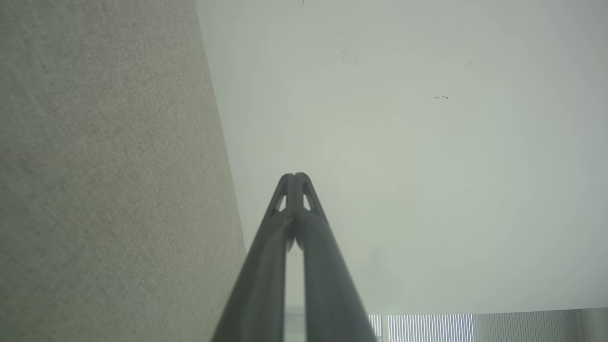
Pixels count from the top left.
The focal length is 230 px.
Question: Which lies at the greater depth: pixel (219, 158) or pixel (252, 103)?
Answer: pixel (252, 103)

Question: What's the as-the-crow-flies distance from pixel (142, 173) to pixel (252, 103)? In cm, please.
Answer: 41.6

Question: Compare the depth of pixel (472, 257) and pixel (142, 173). Which is farther?
Answer: pixel (472, 257)

Question: What is the direct line distance between pixel (147, 235) and pixel (520, 207)? In cm, please.
Answer: 97.9

